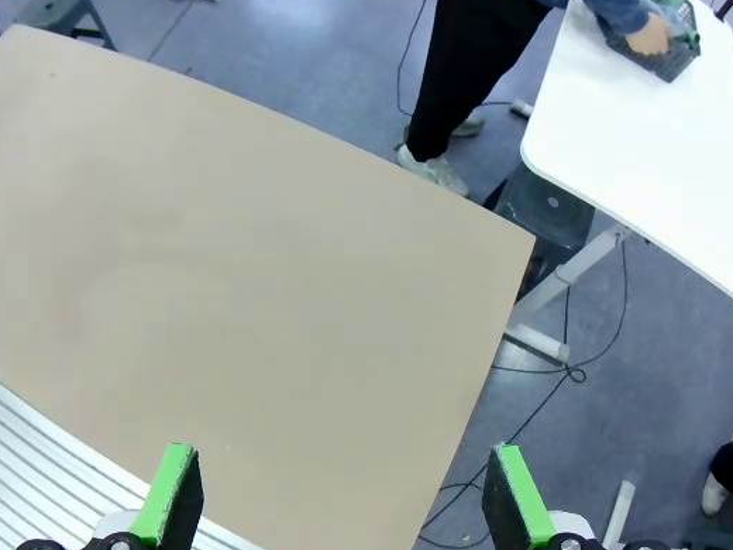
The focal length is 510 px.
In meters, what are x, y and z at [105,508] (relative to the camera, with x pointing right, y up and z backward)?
(-0.410, -0.362, -0.668)

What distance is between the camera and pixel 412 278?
2.434 ft

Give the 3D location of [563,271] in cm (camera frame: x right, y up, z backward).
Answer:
(49.3, 1.4, -121.8)

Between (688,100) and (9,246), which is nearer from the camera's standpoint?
(9,246)

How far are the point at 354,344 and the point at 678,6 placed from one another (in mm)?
1144

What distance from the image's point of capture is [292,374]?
2.178 ft

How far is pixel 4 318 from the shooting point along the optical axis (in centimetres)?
62.8

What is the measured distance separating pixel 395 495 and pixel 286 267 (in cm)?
34.9

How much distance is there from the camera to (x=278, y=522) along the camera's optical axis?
1.922 feet

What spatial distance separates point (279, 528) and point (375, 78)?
1872mm

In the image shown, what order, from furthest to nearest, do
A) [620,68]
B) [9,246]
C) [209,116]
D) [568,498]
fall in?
[568,498] → [620,68] → [209,116] → [9,246]

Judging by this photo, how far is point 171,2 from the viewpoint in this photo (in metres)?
2.127

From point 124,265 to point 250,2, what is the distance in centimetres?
198.6

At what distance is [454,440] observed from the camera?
0.657m

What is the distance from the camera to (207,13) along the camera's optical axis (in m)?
2.114

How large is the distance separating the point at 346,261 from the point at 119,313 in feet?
1.100

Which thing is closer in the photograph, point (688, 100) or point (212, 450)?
point (212, 450)

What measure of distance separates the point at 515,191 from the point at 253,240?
35.41 inches

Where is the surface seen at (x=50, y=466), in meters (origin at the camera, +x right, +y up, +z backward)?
(-0.515, -0.304, -0.676)

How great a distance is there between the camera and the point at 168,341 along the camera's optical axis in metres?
0.655

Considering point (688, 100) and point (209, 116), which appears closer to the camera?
point (209, 116)

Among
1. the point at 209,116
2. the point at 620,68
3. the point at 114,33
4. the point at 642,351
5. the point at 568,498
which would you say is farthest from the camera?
the point at 114,33

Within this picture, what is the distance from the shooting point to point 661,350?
1750 mm
